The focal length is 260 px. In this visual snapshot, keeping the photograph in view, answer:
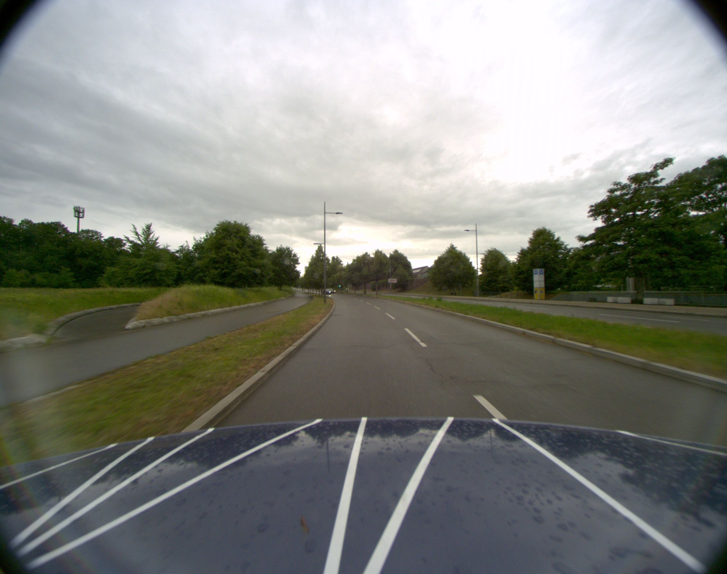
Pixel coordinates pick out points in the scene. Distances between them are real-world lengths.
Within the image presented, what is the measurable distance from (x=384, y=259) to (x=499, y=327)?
110 ft

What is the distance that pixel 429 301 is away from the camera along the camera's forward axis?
72.5 feet

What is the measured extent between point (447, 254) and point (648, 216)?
27130 mm

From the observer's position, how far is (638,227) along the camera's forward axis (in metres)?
19.7

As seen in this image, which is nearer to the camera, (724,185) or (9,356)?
(9,356)

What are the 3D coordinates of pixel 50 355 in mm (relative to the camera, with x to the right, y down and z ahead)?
(-7459, 1550, 6064)

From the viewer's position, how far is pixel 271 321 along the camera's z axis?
12.3 m

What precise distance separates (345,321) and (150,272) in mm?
29605

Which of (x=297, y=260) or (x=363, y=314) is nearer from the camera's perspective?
(x=363, y=314)

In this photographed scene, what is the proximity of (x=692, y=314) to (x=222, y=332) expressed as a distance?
20444 millimetres

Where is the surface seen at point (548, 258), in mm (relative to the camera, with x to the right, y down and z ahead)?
(22373, -3822, 31179)

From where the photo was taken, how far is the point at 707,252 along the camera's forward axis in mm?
17964

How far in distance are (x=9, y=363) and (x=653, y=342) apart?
47.9 feet

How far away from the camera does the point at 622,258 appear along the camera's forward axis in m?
19.8

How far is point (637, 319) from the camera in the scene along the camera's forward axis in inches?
442

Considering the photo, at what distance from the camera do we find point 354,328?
34.6 feet

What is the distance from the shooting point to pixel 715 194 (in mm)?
28620

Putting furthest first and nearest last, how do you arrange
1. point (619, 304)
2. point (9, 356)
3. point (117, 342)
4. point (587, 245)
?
1. point (587, 245)
2. point (619, 304)
3. point (117, 342)
4. point (9, 356)

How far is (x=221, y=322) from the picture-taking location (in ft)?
38.5

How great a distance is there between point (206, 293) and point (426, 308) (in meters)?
14.6

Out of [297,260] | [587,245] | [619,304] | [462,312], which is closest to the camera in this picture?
[462,312]

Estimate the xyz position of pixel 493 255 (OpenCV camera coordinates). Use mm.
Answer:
(23597, -6231, 46742)

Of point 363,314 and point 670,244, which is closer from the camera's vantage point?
point 363,314
